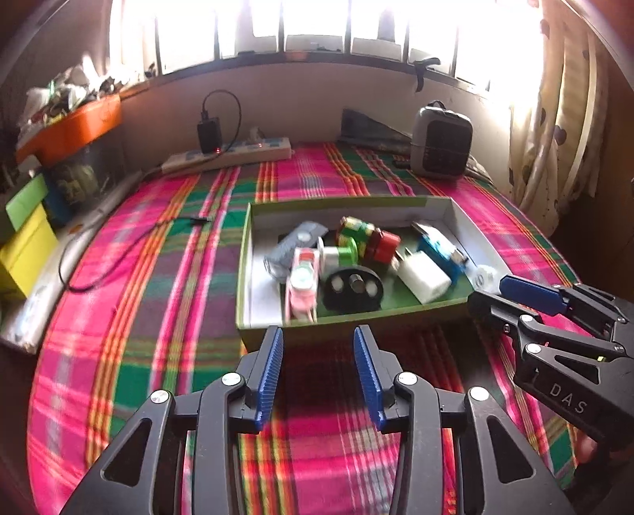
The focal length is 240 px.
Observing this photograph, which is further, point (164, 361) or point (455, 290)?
point (455, 290)

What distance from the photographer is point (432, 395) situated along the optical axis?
0.213 ft

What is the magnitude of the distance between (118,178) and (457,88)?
853 mm

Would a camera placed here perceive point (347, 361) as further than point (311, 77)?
No

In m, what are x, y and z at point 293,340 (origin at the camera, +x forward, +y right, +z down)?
(0.156, -0.015, 0.047)

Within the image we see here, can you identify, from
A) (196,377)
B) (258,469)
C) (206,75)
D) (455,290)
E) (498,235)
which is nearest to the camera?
(258,469)

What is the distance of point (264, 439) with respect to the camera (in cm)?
12.2

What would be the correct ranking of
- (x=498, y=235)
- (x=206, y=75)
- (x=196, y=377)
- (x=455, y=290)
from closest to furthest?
(x=196, y=377), (x=455, y=290), (x=498, y=235), (x=206, y=75)

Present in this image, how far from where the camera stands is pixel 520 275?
0.733 ft

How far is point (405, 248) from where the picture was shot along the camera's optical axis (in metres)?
0.24

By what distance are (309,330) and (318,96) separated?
19.39 inches

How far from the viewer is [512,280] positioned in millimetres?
140

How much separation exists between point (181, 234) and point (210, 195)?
0.317ft

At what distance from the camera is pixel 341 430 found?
12.8 cm

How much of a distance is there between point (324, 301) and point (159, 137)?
1.776 feet

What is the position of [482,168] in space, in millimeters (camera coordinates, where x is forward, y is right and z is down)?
(442, 392, -238)

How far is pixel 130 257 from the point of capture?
0.755 ft

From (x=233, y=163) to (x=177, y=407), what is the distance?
0.43 metres

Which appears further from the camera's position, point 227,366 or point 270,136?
point 270,136

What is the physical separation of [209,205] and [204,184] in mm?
83

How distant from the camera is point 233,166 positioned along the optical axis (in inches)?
15.87

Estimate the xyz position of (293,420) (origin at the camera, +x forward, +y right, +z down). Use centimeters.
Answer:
(13.2, -1.4, 9.5)

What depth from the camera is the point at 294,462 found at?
11.2 cm
